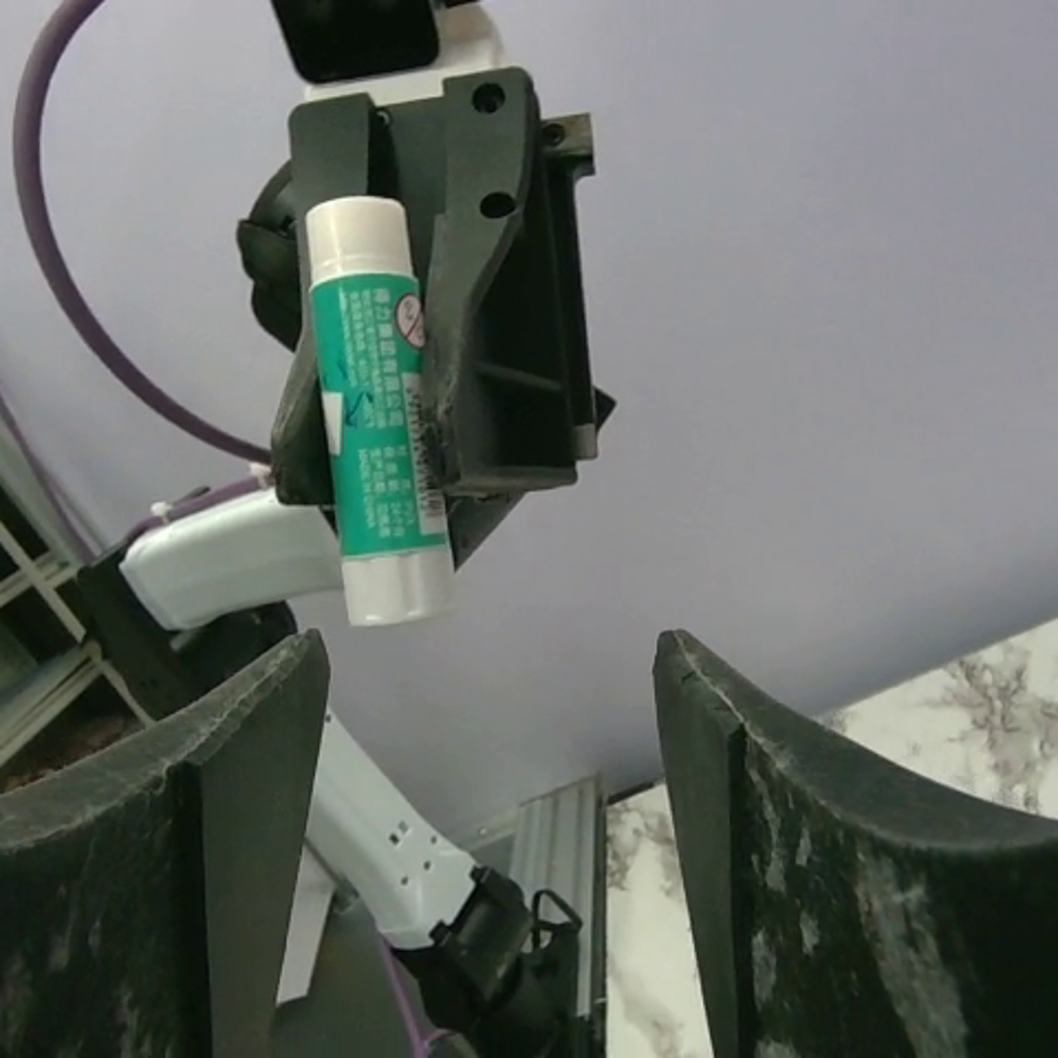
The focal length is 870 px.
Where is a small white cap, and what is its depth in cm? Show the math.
Pixel: (355, 236)
Opposite edges: (307, 242), (405, 233)
Size in the image = sqrt((405 - 307)^2 + (242 - 233)^2) = 98 px
True size: about 1.7 cm
Depth = focal length * true size / size in the image = 870 * 1.7 / 98 = 15.1 cm
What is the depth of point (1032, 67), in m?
0.625
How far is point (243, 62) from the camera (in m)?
0.667
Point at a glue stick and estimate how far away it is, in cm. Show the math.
Pixel: (366, 309)
Opposite edges: (351, 197), (404, 621)
Size in the image = sqrt((404 - 351)^2 + (621 - 197)^2) = 427 px
True size: about 7.2 cm
Depth = focal length * true size / size in the image = 870 * 7.2 / 427 = 14.7 cm
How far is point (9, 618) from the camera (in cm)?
272.2
